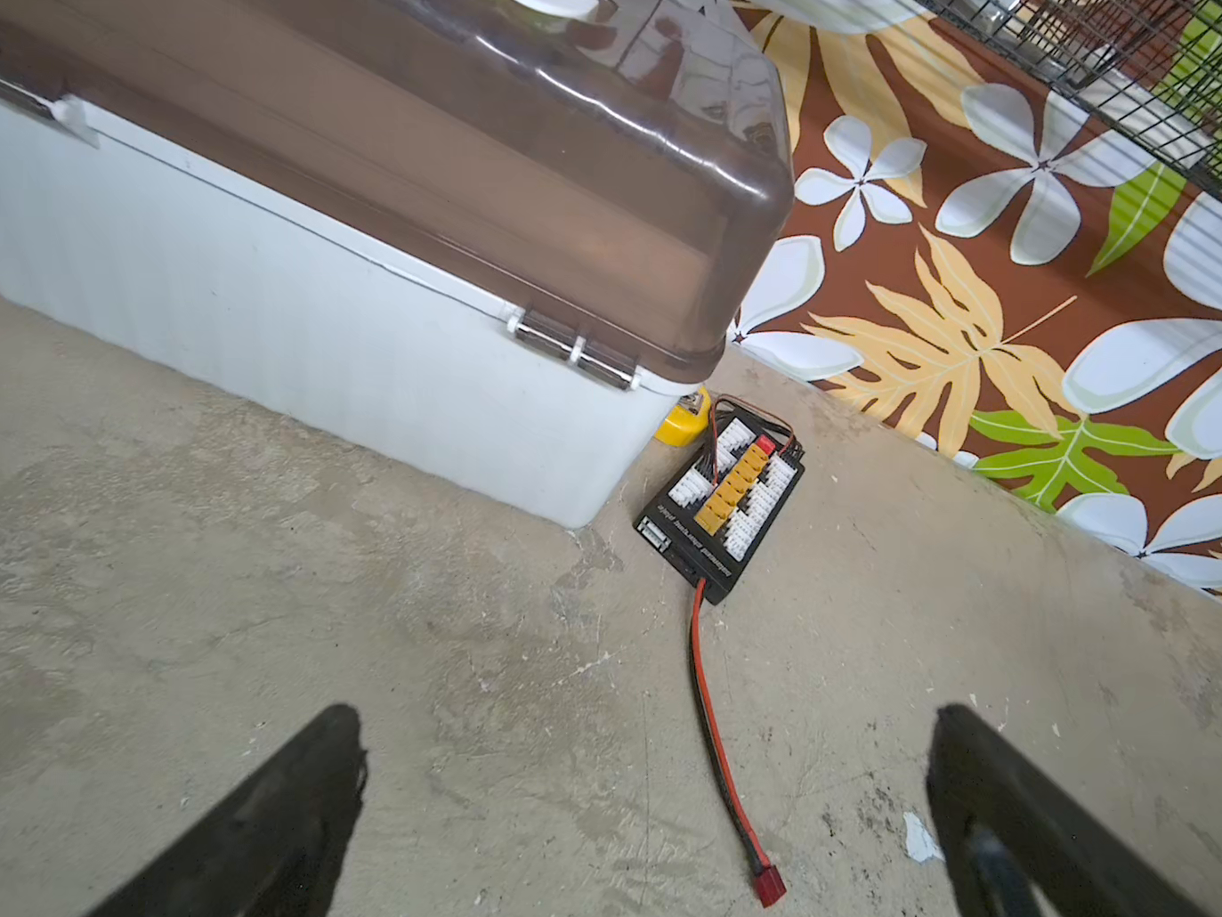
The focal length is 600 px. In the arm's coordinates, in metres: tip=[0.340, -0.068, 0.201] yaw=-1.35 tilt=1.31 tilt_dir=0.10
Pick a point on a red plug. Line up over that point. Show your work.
Red plug: at (766, 882)
Going straight down, the gripper lands: below the picture
Error right in the picture ≈ 0.145 m
Error up in the picture ≈ 0.025 m
Picture right, in the arm's axes = (cos(yaw), sin(yaw)) = (cos(-1.35), sin(-1.35)) = (0.219, -0.976)
Picture up, in the arm's axes = (-sin(yaw), cos(yaw)) = (0.976, 0.219)
Move = error right · picture right + error up · picture up = 0.145 · (0.219, -0.976) + 0.025 · (0.976, 0.219) = (0.056, -0.136) m
Goal = tip + move = (0.340, -0.068) + (0.056, -0.136) = (0.396, -0.204) m
Distance to move = √(0.056² + (-0.136)²) = 0.147 m
Lined up before moving (within 0.02 m)? 0.147 ≥ 0.02, so no
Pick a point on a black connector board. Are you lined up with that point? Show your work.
Black connector board: at (707, 555)
Going straight down, the gripper lands: below the picture
Error right in the picture ≈ 0.120 m
Error up in the picture ≈ 0.169 m
Picture right, in the arm's axes = (cos(yaw), sin(yaw)) = (cos(-1.35), sin(-1.35)) = (0.219, -0.976)
Picture up, in the arm's axes = (-sin(yaw), cos(yaw)) = (0.976, 0.219)
Move = error right · picture right + error up · picture up = 0.120 · (0.219, -0.976) + 0.169 · (0.976, 0.219) = (0.191, -0.080) m
Goal = tip + move = (0.340, -0.068) + (0.191, -0.080) = (0.531, -0.148) m
Distance to move = √(0.191² + (-0.080)²) = 0.207 m
Lined up (within 0.02 m)? 0.207 ≥ 0.02, so no
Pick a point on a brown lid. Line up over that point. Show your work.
Brown lid: at (535, 125)
Going straight down, the gripper lands: below the picture
Error right in the picture ≈ -0.045 m
Error up in the picture ≈ 0.170 m
Picture right, in the arm's axes = (cos(yaw), sin(yaw)) = (cos(-1.35), sin(-1.35)) = (0.219, -0.976)
Picture up, in the arm's axes = (-sin(yaw), cos(yaw)) = (0.976, 0.219)
Move = error right · picture right + error up · picture up = -0.045 · (0.219, -0.976) + 0.170 · (0.976, 0.219) = (0.156, 0.081) m
Goal = tip + move = (0.340, -0.068) + (0.156, 0.081) = (0.496, 0.013) m
Distance to move = √(0.156² + 0.081²) = 0.176 m
Lined up before moving (within 0.02 m)? 0.176 ≥ 0.02, so no
